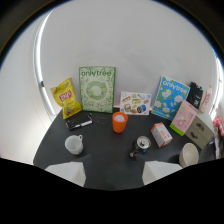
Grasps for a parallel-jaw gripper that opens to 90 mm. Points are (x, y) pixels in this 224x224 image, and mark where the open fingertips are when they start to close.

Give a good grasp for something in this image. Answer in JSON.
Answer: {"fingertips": [[66, 150], [83, 141]]}

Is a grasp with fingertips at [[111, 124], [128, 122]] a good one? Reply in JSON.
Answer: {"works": true}

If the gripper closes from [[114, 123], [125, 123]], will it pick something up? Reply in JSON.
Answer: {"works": false, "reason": "too_narrow"}

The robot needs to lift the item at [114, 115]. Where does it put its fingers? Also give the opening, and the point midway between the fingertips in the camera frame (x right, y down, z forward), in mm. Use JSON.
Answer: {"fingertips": [[110, 121], [128, 123]], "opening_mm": 90, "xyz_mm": [38, 50, 441]}

